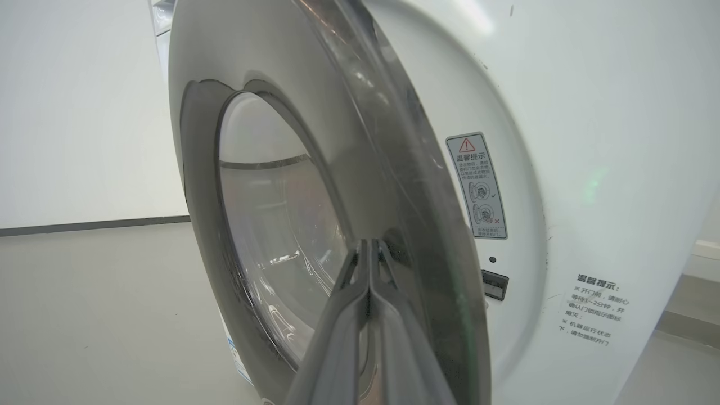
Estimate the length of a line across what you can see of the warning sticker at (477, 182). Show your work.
Physical size: about 8.4 cm
Edge pixels: (463, 135), (494, 239)
Size in the image = sqrt((494 - 463)^2 + (239 - 135)^2) = 109 px
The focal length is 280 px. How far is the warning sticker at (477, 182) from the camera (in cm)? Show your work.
Depth = focal length * physical size / size in the image = 280 * 8.4 / 109 = 21.6 cm
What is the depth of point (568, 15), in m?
0.141
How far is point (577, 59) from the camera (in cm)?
14.4
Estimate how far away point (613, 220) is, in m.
0.155
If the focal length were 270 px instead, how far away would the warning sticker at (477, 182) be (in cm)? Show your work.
Depth = focal length * physical size / size in the image = 270 * 8.4 / 109 = 20.8 cm
